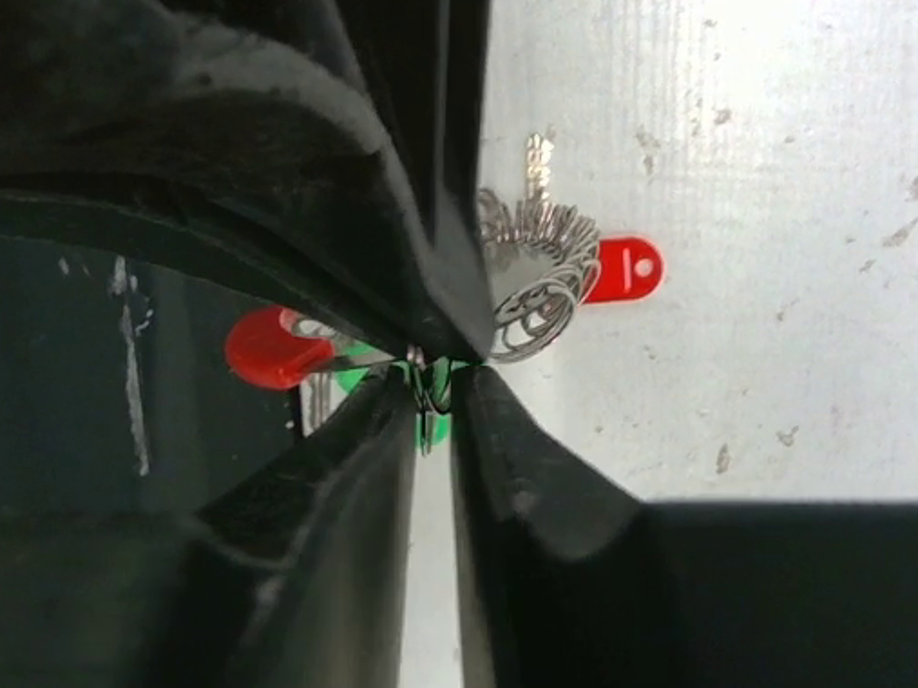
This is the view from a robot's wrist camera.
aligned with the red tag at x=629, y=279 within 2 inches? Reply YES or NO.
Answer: NO
